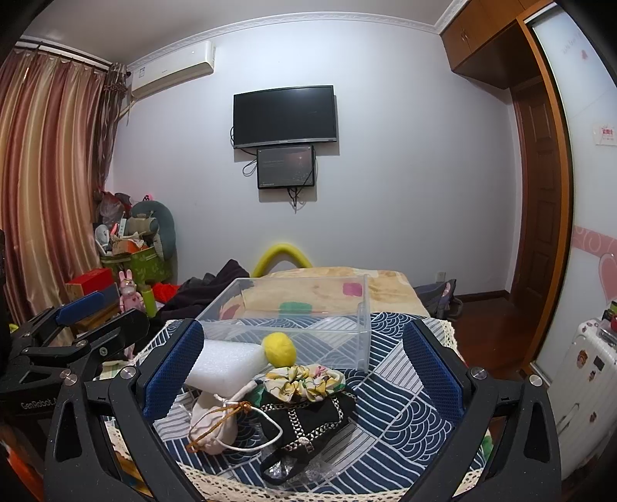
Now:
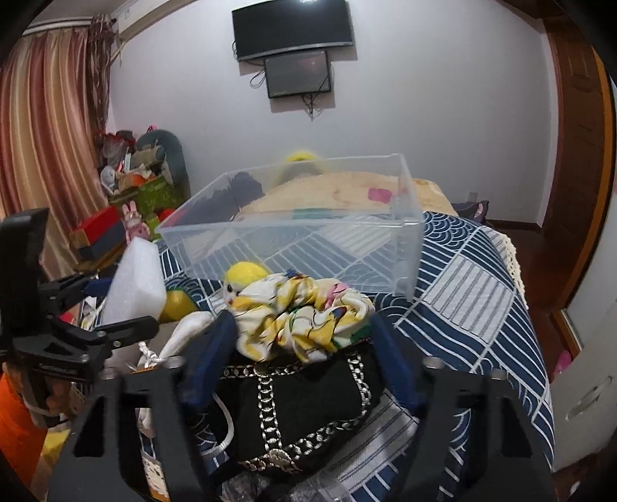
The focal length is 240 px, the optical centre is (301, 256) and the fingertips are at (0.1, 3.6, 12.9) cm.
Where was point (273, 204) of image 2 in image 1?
[262, 297]
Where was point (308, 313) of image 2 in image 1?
[310, 380]
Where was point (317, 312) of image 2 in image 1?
[313, 379]
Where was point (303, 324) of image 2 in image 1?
[311, 384]
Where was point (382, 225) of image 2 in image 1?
[347, 333]
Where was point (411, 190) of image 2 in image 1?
[367, 305]
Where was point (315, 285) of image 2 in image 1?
[306, 369]
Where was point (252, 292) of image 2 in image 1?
[278, 371]
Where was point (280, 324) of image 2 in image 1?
[296, 385]
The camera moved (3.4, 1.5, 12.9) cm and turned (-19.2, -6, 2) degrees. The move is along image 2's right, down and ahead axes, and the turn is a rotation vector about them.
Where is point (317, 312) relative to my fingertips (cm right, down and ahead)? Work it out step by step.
In image 1: (313, 379)
Lens distortion: too large to triangulate
Estimated depth ≈ 11.5 cm
Right of the camera = (x − centre x) × depth ÷ focal length = (317 − 301) × 11.5 ÷ 240 = 0.8 cm
Down from the camera = (y − centre y) × depth ÷ focal length = (312 − 256) × 11.5 ÷ 240 = 2.7 cm
From the fingertips = (right, down, depth) − fingertips = (0.8, 2.7, 11.5) − (0.1, 3.6, 12.9) = (0.7, -0.9, -1.4) cm
Between the fingers? maybe
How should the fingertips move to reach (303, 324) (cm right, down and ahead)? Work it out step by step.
In image 1: (311, 384)
Lens distortion: too large to triangulate
Estimated depth ≈ 10.7 cm
Right of the camera = (x − centre x) × depth ÷ focal length = (303 − 301) × 10.7 ÷ 240 = 0.1 cm
Down from the camera = (y − centre y) × depth ÷ focal length = (324 − 256) × 10.7 ÷ 240 = 3.0 cm
From the fingertips = (right, down, depth) − fingertips = (0.1, 3.0, 10.7) − (0.1, 3.6, 12.9) = (0.0, -0.6, -2.2) cm
Between the fingers? maybe
